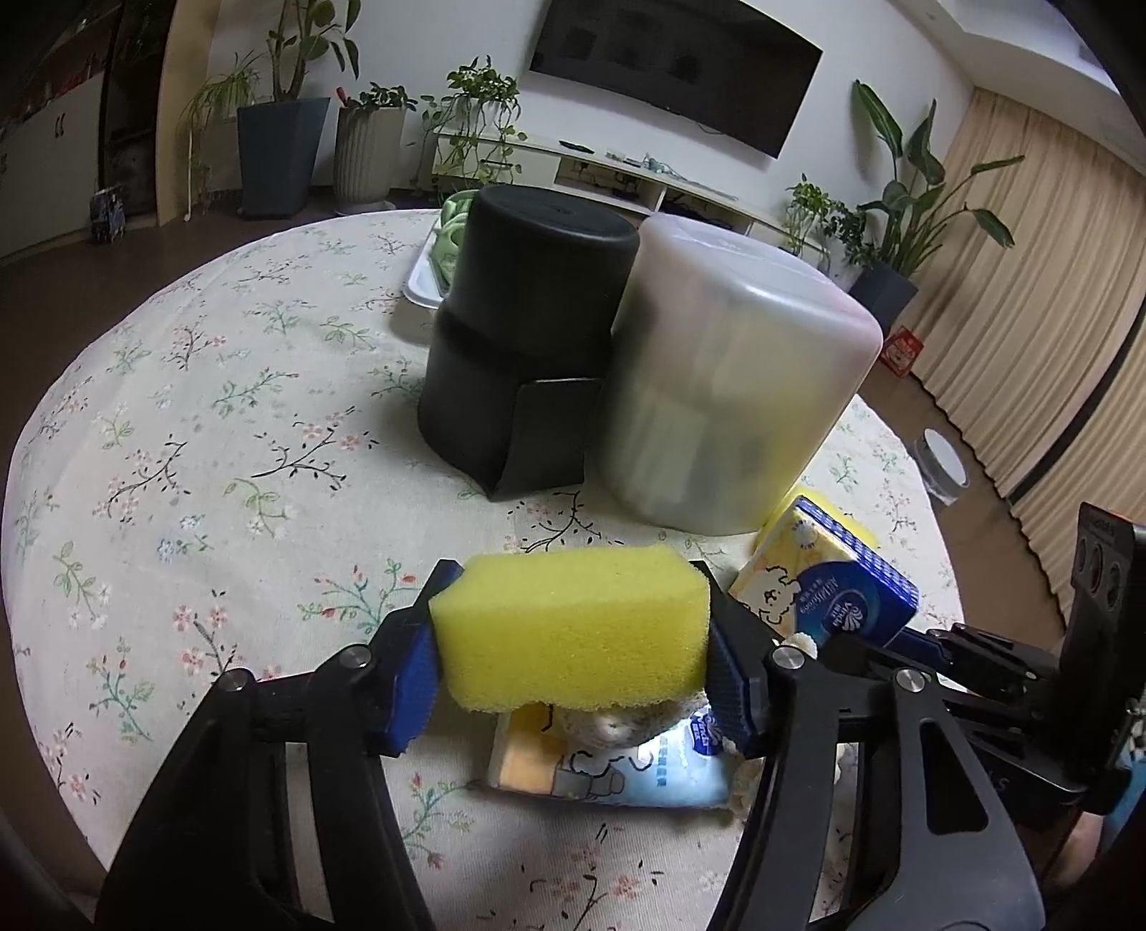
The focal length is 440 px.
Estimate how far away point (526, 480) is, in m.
0.193
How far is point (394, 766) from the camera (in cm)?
10.5
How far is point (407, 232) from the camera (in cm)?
37.4
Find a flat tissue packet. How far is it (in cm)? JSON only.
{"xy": [609, 770], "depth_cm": 10.1}
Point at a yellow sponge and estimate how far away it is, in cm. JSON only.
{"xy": [570, 634], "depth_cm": 8.4}
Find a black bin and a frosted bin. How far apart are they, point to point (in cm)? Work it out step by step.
Black bin: pixel (523, 344), depth: about 15.8 cm
Frosted bin: pixel (724, 387), depth: about 15.4 cm
Offset across the image: about 7.5 cm
Depth offset = 15.8 - 15.4 = 0.4 cm
Straight-line distance = sqrt(offset across the image^2 + depth offset^2) = sqrt(7.5^2 + 0.4^2) = 7.5 cm
